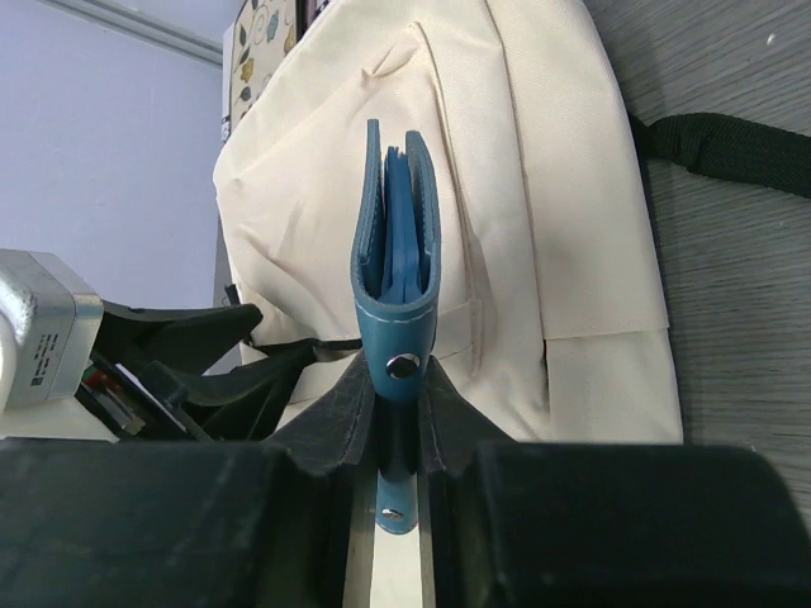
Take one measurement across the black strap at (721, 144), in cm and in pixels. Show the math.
Physical size: about 2.4 cm
Opposite edges: (715, 177), (728, 115)
Size in pixels = sqrt((728 - 715)^2 + (177 - 115)^2) = 63 px
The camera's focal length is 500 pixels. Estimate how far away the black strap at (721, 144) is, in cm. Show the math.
Depth = focal length * physical size / size in pixels = 500 * 2.4 / 63 = 19.0 cm
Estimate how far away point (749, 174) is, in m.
0.185
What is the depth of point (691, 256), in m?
0.204
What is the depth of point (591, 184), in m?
0.191
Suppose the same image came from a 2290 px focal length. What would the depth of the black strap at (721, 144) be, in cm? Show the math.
Depth = focal length * physical size / size in pixels = 2290 * 2.4 / 63 = 87.2 cm
